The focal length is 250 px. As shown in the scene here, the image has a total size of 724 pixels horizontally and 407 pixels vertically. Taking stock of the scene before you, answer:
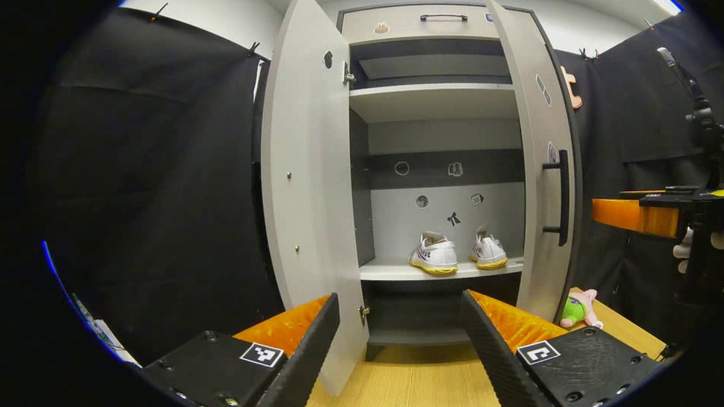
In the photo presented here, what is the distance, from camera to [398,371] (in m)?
0.488

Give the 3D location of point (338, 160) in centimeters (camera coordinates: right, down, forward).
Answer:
(-4.5, -9.0, 44.3)

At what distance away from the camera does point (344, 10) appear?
1.472 feet

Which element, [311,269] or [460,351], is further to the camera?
[460,351]

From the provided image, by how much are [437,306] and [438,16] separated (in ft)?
3.001

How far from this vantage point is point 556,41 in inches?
27.40

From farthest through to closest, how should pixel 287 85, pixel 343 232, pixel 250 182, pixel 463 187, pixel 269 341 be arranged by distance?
1. pixel 250 182
2. pixel 463 187
3. pixel 343 232
4. pixel 287 85
5. pixel 269 341

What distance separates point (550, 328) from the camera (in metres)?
0.076

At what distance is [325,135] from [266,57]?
1096mm

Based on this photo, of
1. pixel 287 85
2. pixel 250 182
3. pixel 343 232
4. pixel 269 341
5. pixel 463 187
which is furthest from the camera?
pixel 250 182

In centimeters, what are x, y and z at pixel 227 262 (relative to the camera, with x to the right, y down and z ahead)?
(-56.4, 27.6, 86.4)

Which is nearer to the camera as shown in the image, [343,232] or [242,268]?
[343,232]

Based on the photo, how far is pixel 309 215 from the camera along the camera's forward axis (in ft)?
1.090

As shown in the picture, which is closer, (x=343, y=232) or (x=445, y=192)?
(x=343, y=232)

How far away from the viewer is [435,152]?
2.243 feet

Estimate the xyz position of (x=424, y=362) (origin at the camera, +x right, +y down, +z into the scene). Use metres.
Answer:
(0.142, 0.494, 0.505)

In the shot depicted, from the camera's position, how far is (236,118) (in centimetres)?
91.3

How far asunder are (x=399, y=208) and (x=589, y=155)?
926 millimetres

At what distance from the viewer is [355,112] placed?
59.5cm

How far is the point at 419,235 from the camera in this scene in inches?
28.57

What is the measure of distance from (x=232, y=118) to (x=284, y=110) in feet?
2.768

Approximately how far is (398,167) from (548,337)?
0.675 metres

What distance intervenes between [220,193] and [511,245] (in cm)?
109.5
